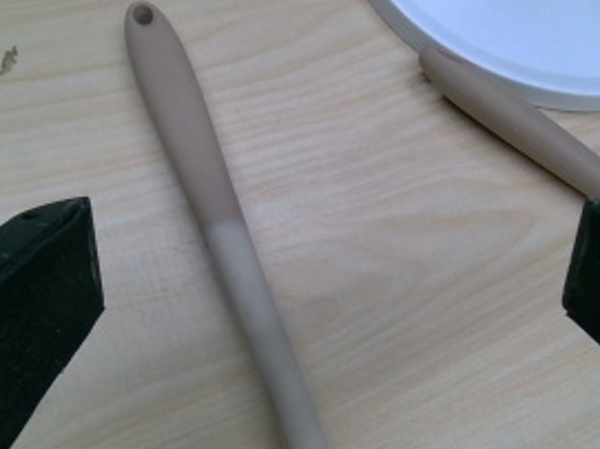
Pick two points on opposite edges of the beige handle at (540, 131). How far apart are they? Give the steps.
Actual size ~ 1.8 cm
Endpoints: (524, 153), (550, 119)
Apparent size = sqrt((550 - 524)**2 + (153 - 119)**2) = 43 px
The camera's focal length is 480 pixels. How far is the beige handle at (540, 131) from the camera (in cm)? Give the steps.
Depth = focal length * actual size / apparent size = 480 * 1.8 / 43 = 20.1 cm
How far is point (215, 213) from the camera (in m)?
0.17
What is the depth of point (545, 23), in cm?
24.0
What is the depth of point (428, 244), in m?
0.20
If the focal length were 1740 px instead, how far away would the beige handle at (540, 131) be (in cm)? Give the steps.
Depth = focal length * actual size / apparent size = 1740 * 1.8 / 43 = 72.8 cm
